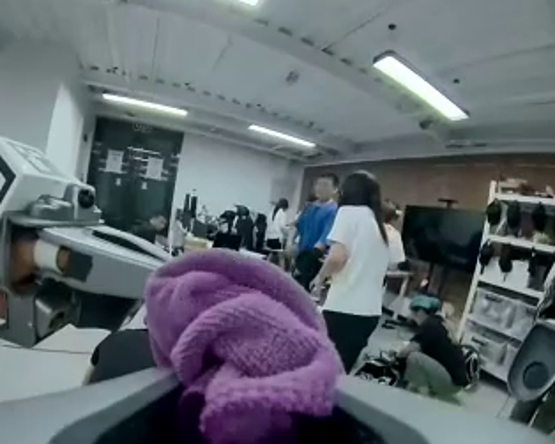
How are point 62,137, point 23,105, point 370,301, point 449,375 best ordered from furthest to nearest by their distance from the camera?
point 62,137 → point 23,105 → point 449,375 → point 370,301

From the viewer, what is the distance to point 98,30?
2.28m

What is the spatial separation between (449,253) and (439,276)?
0.48m

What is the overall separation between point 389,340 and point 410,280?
4.066 feet

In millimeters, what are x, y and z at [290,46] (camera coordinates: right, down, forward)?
(158, -1675, 2317)

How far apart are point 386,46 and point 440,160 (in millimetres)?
2436

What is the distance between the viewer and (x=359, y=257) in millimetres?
1281

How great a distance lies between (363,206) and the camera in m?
1.36

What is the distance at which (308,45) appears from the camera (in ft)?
7.90

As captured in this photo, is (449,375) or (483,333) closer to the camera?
(449,375)

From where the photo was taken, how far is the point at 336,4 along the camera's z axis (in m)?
1.83

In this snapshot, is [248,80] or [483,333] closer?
[483,333]

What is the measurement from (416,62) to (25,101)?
4.49 meters

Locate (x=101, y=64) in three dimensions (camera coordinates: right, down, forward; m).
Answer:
(-2.485, -2.346, 3.062)

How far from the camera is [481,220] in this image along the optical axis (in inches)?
114.41

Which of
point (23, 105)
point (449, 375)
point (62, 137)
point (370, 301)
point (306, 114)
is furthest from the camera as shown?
point (306, 114)

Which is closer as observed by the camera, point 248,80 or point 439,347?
point 439,347

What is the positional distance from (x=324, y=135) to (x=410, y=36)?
10.459 ft

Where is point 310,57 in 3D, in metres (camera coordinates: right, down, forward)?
(0.352, -1.630, 2.435)

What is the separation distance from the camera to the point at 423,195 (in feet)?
13.83

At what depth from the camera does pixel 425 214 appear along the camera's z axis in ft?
12.01

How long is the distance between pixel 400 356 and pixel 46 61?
16.749 feet

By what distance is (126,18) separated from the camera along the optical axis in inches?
84.07
